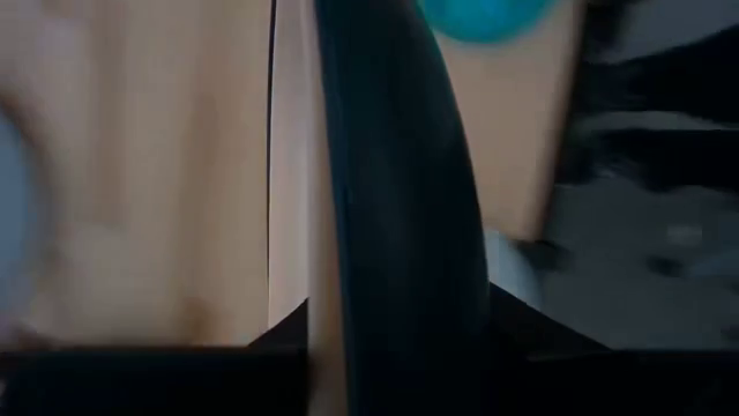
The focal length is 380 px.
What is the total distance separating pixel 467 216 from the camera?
0.212 ft

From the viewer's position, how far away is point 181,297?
35.2 centimetres

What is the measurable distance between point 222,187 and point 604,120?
38.0cm

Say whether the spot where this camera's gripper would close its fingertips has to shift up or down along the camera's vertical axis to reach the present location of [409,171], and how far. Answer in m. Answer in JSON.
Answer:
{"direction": "up", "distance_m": 0.025}

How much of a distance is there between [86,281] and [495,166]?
1.313 ft

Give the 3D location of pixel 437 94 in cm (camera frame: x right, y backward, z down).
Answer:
(1.2, -6.6, -2.1)

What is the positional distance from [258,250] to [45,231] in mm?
183

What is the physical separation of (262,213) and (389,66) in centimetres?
30.7

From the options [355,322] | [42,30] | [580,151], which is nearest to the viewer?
[355,322]

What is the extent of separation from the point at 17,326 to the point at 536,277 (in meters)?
0.502

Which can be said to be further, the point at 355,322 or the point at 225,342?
the point at 225,342

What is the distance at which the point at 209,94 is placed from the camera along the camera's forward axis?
0.325m

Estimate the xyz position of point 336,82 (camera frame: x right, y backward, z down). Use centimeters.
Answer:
(-0.5, -5.8, -2.0)

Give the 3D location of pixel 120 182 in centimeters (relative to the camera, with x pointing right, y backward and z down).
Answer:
(-22.2, -32.8, -2.6)

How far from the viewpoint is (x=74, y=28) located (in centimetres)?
30.3

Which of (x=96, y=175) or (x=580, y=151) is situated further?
(x=580, y=151)

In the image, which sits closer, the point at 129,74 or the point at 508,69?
the point at 129,74

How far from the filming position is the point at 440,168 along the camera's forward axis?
62mm

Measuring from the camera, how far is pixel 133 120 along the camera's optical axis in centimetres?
32.0

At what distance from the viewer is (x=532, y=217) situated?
384 millimetres

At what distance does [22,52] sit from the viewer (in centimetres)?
30.1

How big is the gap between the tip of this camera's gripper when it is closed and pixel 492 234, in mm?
294

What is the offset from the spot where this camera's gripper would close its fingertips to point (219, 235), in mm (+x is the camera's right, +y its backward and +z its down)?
(-151, -237, 3)

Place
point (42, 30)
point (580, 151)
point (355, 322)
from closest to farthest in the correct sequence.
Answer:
point (355, 322) < point (42, 30) < point (580, 151)

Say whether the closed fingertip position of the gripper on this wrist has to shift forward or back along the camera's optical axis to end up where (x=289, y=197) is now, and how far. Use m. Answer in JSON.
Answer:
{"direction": "forward", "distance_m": 0.238}

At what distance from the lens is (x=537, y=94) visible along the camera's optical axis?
36.3cm

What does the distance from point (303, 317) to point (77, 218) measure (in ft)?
1.183
